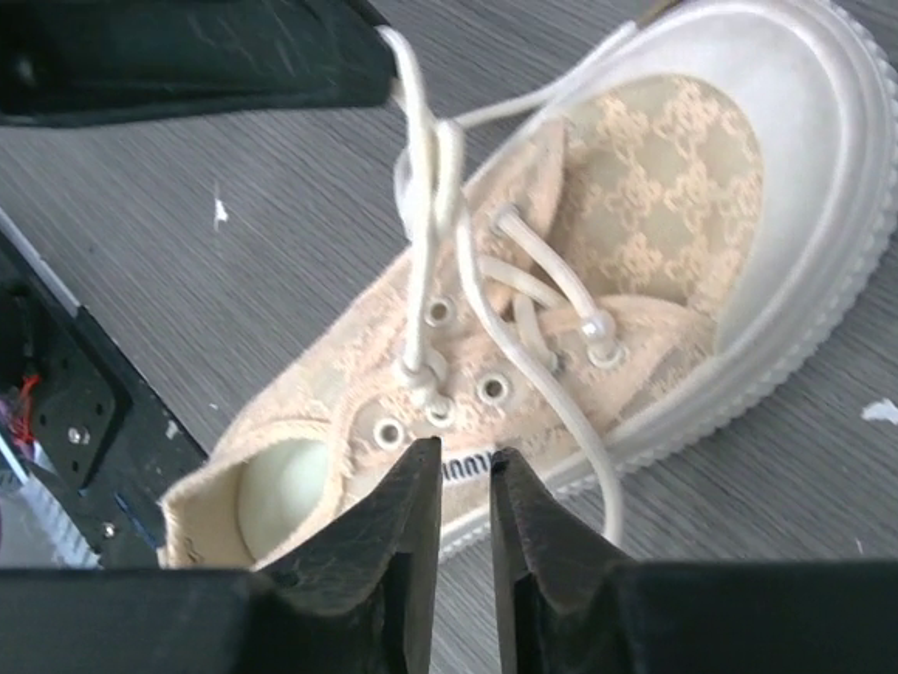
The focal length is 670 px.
L/R of the shoe w.r.t. gripper:
Right.
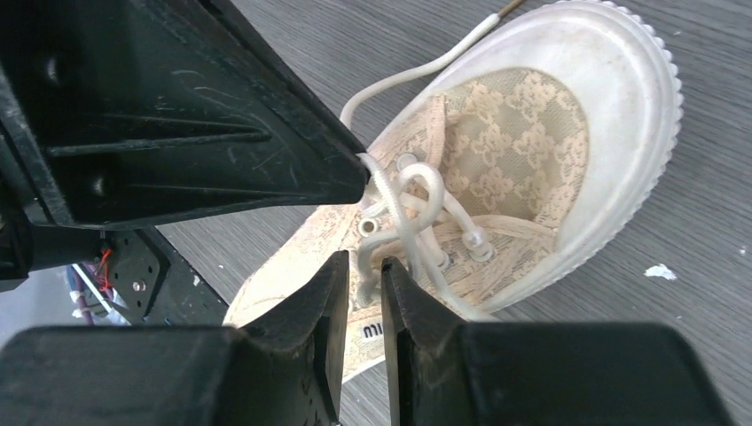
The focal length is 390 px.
L/R of the shoe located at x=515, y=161 w.r.t. gripper:
Right.
